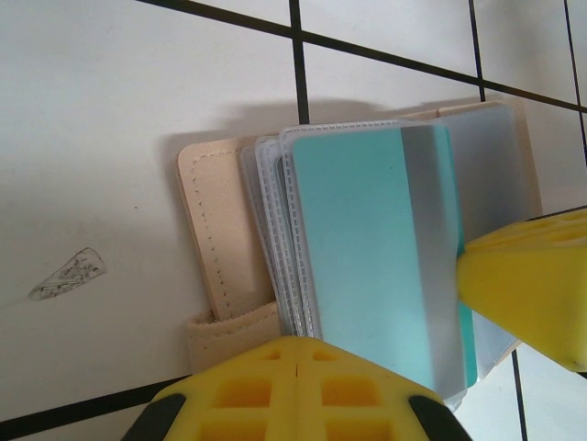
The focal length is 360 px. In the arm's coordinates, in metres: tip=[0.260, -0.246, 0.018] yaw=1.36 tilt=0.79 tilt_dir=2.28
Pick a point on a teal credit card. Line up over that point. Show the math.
Teal credit card: pixel (378, 188)
Where the gripper would land: (277, 348)
Offset right in the picture: about 0.021 m
Offset up in the picture: about 0.044 m
Picture right, in the arm's axes = (cos(yaw), sin(yaw)) = (cos(1.36), sin(1.36)) = (0.209, 0.978)
Picture up, in the arm's axes = (-sin(yaw), cos(yaw)) = (-0.978, 0.209)
Move = offset right * picture right + offset up * picture up = 0.021 * (0.209, 0.978) + 0.044 * (-0.978, 0.209) = (-0.039, 0.030) m
New position = tip + move = (0.260, -0.246) + (-0.039, 0.030) = (0.221, -0.216) m
Distance to move = sqrt((-0.039)^2 + 0.030^2) = 0.049 m
Already lined up (within 0.02 m)? 0.049 >= 0.02, so no
